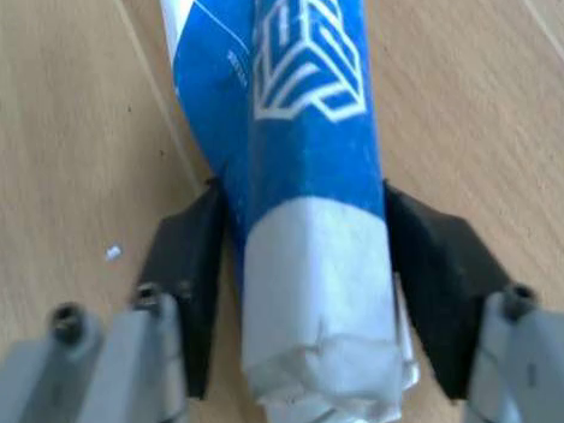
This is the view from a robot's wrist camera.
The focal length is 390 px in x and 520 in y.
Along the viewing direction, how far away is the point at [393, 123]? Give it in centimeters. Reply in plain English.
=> The point at [393, 123] sits 14.7 cm from the camera.
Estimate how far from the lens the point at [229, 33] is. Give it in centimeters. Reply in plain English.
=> The distance from the camera to the point at [229, 33] is 12.2 cm.
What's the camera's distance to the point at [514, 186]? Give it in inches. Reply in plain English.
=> The distance from the camera to the point at [514, 186] is 5.7 in.
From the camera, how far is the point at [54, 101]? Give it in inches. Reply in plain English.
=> The distance between the lens and the point at [54, 101] is 5.5 in.
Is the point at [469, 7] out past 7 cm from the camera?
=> Yes
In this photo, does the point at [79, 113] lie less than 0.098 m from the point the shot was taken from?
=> No
